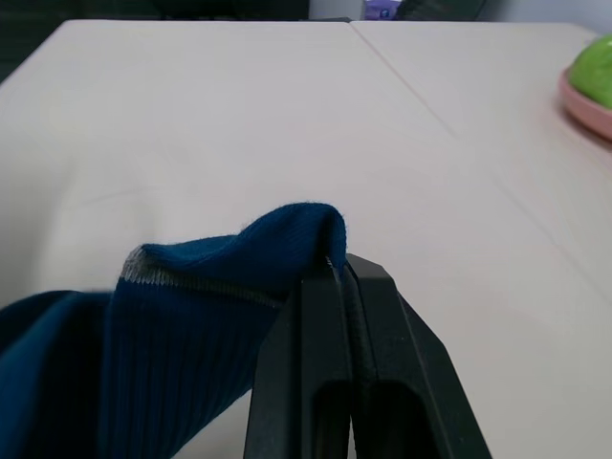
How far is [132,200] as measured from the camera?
223 mm

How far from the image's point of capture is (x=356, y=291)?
0.236ft

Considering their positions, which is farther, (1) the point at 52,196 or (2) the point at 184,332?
(1) the point at 52,196

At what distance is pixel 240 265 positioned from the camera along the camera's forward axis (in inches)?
3.56

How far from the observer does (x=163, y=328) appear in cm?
9.2

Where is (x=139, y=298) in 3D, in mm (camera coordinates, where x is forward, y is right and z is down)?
(91, -41, 17)

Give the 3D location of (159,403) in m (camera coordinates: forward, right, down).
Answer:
(0.091, -0.036, 0.043)

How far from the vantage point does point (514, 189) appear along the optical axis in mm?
260

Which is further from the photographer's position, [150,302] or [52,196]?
[52,196]

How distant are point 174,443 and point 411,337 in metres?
0.071

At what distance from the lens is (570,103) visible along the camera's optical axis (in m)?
0.341

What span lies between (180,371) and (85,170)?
0.200 metres

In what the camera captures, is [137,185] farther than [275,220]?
Yes

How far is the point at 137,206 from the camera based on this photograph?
0.220 metres

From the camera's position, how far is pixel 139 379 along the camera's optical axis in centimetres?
9.0

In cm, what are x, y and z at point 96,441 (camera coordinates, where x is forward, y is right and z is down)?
(9.0, -5.1, 5.1)

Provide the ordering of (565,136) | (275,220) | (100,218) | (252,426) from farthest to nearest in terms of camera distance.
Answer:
1. (565,136)
2. (100,218)
3. (275,220)
4. (252,426)

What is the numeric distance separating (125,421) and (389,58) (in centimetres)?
44.8

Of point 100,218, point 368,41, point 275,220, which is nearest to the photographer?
point 275,220

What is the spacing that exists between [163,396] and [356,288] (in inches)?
2.24

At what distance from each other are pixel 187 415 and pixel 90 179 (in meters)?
0.193

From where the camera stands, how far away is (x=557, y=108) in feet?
1.182
